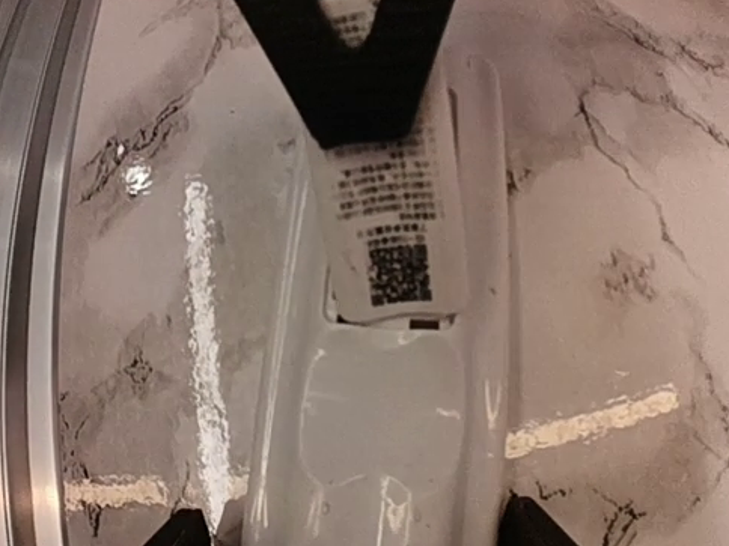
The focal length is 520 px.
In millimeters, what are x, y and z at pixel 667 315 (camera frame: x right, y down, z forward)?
(76, 10, 115)

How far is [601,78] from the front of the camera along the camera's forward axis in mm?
141

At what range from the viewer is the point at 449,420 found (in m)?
0.09

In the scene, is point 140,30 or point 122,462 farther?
point 140,30

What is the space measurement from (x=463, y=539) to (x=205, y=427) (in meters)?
0.06

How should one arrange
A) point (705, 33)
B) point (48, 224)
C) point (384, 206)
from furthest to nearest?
point (705, 33)
point (48, 224)
point (384, 206)

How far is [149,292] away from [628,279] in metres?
0.12

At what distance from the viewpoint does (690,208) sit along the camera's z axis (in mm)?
125

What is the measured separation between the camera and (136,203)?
5.14 inches

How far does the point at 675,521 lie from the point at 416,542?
0.07 m

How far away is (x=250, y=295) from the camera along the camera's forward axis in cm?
12.0

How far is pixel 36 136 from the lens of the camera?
14.2 cm

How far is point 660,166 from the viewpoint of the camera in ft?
0.42

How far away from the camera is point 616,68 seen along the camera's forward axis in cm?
14.3

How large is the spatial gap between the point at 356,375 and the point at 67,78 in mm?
145

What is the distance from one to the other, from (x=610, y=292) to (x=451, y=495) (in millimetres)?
65

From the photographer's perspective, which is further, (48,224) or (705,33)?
(705,33)

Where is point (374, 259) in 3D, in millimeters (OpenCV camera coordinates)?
(2, -2, 88)

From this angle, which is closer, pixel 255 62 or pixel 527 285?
pixel 527 285

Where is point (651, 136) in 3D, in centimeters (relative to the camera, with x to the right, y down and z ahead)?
(8.5, -4.0, 13.3)

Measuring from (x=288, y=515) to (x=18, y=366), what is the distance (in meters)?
0.09

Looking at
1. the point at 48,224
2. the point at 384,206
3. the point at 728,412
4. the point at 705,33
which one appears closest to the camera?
the point at 384,206

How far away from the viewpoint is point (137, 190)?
132 millimetres
